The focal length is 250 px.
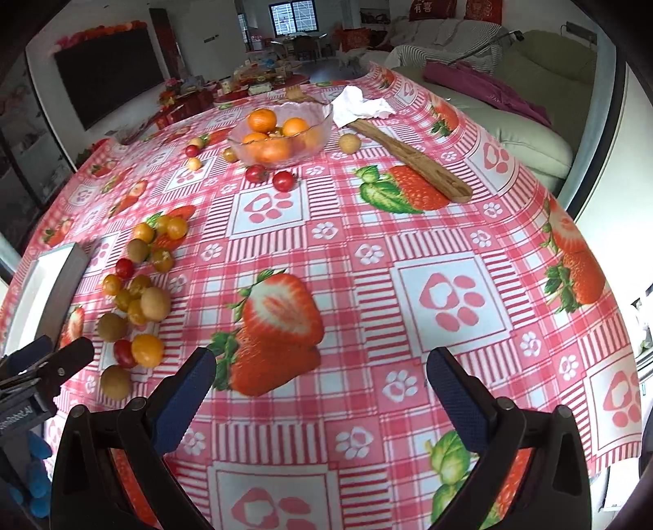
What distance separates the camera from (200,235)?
0.703 feet

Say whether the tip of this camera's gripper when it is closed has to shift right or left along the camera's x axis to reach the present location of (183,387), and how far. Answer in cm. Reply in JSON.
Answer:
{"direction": "left", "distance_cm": 5.0}

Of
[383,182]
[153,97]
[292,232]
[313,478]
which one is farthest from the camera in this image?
[153,97]

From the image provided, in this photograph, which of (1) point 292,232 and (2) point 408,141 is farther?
(2) point 408,141

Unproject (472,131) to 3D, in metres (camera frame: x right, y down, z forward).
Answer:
(0.168, -0.162, 0.203)

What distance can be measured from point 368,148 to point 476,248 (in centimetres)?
17.6

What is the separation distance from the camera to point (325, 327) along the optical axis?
0.493ft

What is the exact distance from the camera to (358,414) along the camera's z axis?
11.8cm

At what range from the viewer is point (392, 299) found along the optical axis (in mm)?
155

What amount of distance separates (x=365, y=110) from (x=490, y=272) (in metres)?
0.277

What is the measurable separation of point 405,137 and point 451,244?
0.616 ft

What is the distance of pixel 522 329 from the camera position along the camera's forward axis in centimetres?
12.5

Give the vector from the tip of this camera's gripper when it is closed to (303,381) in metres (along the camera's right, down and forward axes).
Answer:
(-0.010, 0.021, 0.003)

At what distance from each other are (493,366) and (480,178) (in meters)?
0.183

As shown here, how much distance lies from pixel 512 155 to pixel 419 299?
0.523 feet

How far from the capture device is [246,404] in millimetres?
128

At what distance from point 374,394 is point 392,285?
0.071 meters

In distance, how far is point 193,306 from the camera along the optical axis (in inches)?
6.73

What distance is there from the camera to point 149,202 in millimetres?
277

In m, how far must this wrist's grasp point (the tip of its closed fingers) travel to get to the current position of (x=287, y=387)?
0.032

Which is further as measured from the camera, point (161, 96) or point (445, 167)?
point (161, 96)

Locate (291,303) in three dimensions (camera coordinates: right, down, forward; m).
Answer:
(-0.019, 0.016, 0.162)

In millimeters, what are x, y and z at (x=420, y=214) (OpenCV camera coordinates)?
(84, -54, 193)

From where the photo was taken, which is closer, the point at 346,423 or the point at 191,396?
the point at 191,396

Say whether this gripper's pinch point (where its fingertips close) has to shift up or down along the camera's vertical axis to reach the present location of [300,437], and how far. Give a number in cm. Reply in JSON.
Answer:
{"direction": "down", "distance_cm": 4.8}

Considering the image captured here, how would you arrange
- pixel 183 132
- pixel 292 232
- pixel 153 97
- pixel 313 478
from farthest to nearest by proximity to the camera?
pixel 153 97, pixel 183 132, pixel 292 232, pixel 313 478

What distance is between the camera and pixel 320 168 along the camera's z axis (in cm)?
24.9
